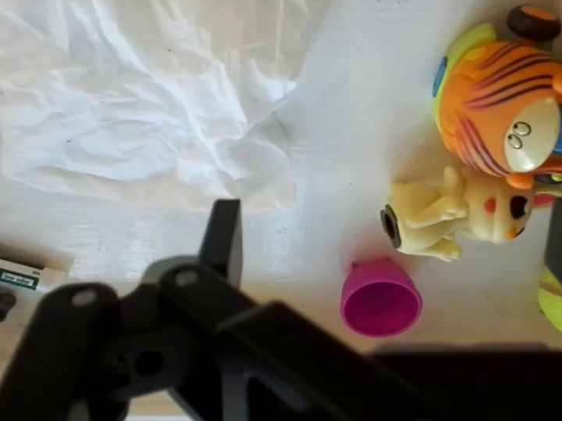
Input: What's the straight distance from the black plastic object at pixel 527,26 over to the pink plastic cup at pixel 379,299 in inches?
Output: 8.8 in.
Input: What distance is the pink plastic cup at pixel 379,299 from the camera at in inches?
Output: 16.9 in.
